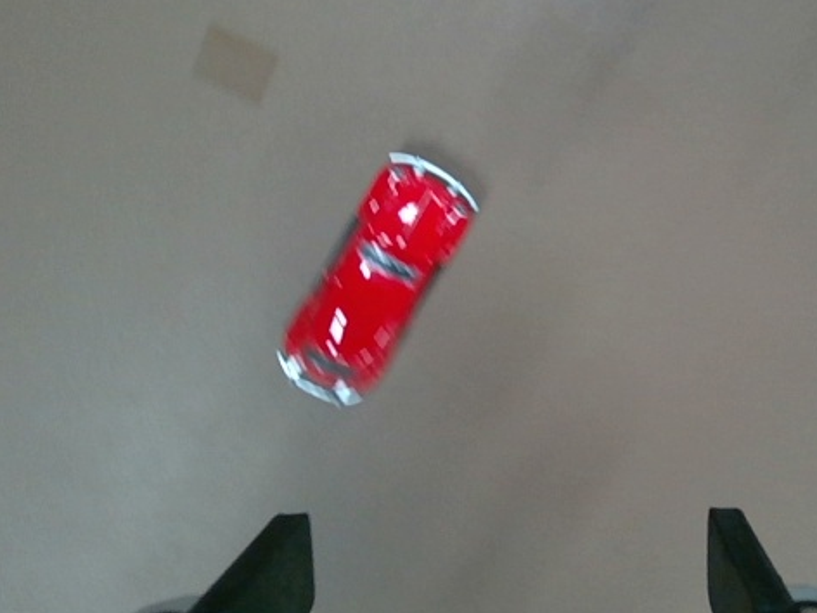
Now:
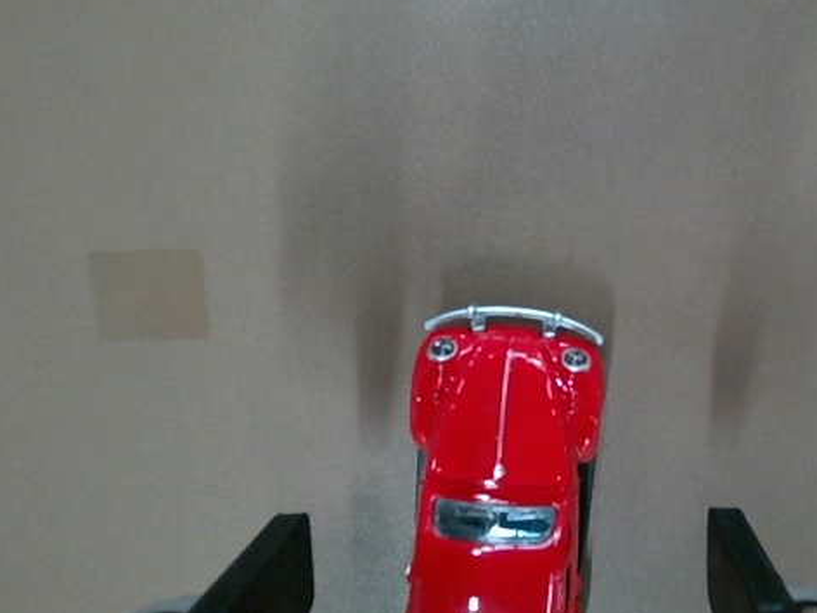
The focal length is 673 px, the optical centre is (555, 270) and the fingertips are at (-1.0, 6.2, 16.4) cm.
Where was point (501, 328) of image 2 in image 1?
[429, 178]
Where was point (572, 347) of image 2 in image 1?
[461, 204]
